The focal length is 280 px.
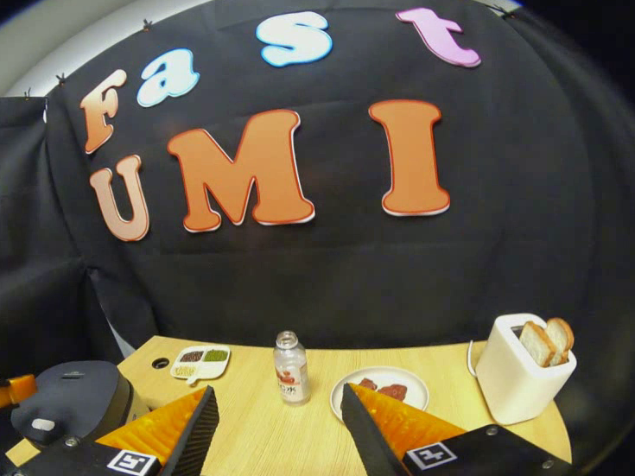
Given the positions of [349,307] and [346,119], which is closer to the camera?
[346,119]

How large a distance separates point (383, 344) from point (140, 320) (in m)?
0.877

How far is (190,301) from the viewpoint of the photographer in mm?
775

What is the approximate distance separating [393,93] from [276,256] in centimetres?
54.4

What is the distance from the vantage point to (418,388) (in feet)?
1.513

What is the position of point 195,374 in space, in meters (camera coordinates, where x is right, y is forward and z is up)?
(-0.294, 0.559, -0.382)

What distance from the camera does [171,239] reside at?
0.724 meters

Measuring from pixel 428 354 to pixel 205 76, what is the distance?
0.998 m

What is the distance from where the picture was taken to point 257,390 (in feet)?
1.710

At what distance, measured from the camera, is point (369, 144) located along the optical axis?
1.954ft

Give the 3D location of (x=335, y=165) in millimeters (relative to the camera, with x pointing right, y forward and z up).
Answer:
(45, 617, 189)

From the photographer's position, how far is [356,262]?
0.665m

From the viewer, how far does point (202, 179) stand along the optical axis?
2.164ft

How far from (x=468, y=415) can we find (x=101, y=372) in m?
0.680

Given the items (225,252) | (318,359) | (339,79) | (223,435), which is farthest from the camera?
(225,252)

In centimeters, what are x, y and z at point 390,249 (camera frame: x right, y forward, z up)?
(17.6, 64.6, -2.7)

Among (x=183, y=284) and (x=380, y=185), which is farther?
(x=183, y=284)

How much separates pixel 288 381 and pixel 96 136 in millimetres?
1016

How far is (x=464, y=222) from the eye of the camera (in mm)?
603

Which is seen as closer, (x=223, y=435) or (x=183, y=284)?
(x=223, y=435)

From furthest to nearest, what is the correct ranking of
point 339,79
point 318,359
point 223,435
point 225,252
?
point 225,252 > point 318,359 > point 339,79 > point 223,435

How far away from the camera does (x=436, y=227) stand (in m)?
0.617

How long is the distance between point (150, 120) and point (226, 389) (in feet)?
2.782
